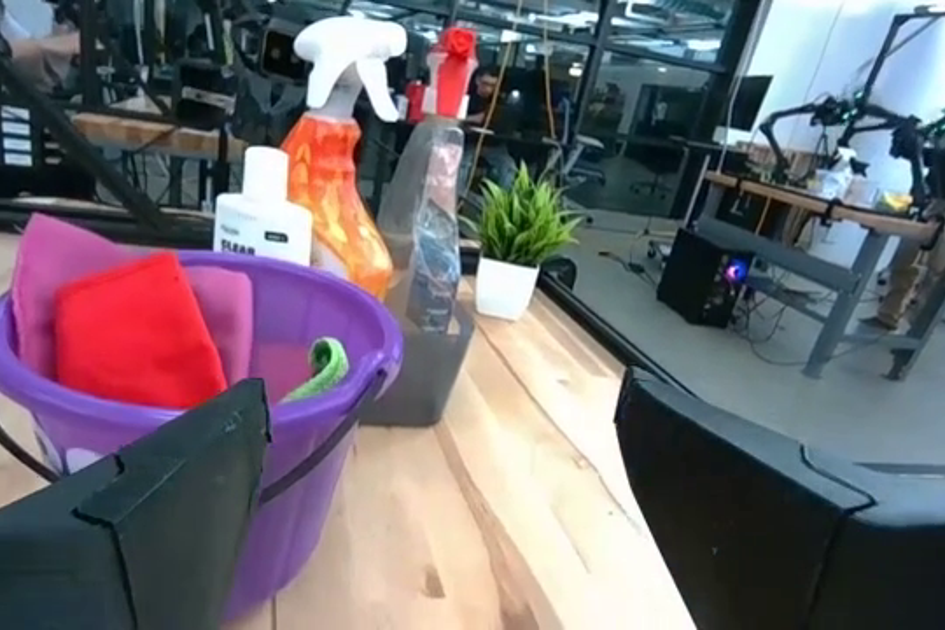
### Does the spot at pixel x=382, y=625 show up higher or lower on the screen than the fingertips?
lower

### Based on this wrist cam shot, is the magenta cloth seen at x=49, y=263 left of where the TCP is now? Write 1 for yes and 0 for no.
1

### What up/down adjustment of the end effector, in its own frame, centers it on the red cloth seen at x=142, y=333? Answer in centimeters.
down 3.3 cm

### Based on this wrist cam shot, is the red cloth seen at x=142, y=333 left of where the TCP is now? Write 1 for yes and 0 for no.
1

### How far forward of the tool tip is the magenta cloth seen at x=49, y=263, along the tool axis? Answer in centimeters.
about 13.3 cm

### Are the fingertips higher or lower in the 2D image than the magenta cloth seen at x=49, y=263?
lower

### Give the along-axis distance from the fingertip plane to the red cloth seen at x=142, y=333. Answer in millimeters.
about 116 mm

